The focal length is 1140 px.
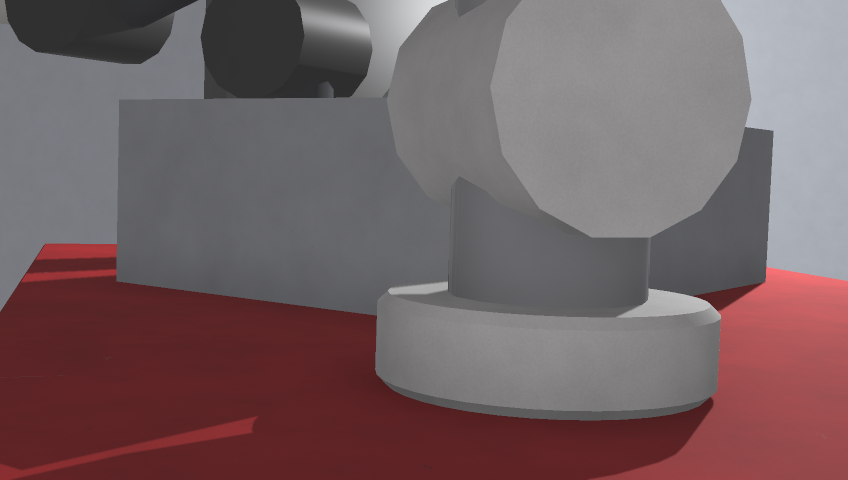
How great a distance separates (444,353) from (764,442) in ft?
0.36

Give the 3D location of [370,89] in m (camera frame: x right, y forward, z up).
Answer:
(-0.120, 2.570, 0.338)

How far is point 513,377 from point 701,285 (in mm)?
450

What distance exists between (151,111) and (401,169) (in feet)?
0.67

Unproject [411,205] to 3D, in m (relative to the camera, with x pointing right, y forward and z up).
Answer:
(-0.007, 0.616, 0.019)

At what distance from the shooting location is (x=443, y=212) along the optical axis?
60.4 cm

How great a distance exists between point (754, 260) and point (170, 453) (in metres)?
0.65

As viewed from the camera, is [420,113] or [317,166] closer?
[420,113]

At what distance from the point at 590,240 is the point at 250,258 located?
0.33 m

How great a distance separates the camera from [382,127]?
2.053ft

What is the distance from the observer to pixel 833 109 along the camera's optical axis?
3634 mm

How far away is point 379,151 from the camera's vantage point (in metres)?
0.63

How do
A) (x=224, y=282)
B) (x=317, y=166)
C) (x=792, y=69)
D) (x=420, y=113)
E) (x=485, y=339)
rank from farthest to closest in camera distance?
(x=792, y=69) → (x=224, y=282) → (x=317, y=166) → (x=420, y=113) → (x=485, y=339)

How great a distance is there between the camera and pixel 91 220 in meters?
3.78

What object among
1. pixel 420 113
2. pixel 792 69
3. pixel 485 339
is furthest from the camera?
pixel 792 69

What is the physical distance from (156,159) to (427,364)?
387mm

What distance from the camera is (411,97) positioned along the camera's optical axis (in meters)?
0.44

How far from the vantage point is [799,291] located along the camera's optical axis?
0.84 m

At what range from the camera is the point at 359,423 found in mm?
370

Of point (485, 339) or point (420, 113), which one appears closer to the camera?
point (485, 339)

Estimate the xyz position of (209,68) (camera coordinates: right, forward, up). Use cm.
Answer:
(-18.0, 95.7, 14.4)

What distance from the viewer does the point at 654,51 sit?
1.283ft

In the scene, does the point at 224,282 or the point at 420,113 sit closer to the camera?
the point at 420,113
